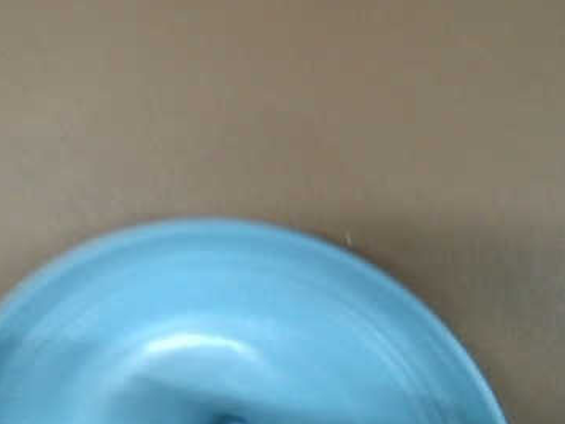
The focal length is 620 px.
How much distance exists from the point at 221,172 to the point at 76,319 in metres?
0.07

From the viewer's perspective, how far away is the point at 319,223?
22.2 centimetres

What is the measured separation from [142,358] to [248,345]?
1.51 inches

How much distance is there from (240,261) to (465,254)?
0.08 metres

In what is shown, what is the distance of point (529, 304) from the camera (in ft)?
0.73

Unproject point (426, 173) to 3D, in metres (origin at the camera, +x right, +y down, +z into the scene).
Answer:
(0.049, -0.013, 0.223)

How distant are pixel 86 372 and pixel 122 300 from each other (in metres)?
0.03

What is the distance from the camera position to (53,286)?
20.0 cm

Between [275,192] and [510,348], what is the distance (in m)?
0.10

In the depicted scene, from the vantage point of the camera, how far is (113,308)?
0.687 ft

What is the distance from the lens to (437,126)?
22.4cm

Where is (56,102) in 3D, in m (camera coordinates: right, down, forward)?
(-0.084, -0.041, 0.223)

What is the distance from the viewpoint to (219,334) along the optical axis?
0.702ft

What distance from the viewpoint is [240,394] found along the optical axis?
21.4cm

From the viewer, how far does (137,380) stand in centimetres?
21.3

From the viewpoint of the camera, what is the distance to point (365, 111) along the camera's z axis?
22.4 cm

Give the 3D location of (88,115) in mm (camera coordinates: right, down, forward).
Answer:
(-72, -36, 223)

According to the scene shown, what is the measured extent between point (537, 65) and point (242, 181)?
0.356 feet
